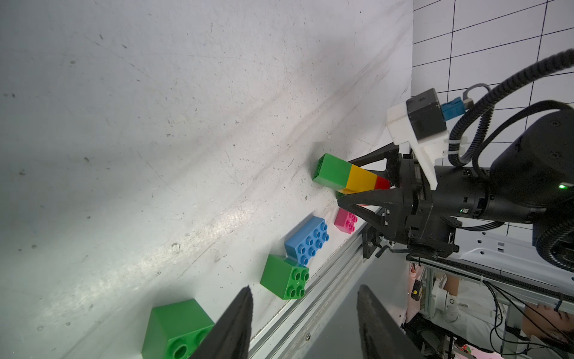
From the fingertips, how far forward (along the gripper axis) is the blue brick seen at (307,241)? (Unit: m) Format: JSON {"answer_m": 0.133}
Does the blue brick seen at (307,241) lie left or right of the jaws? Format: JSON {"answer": "right"}
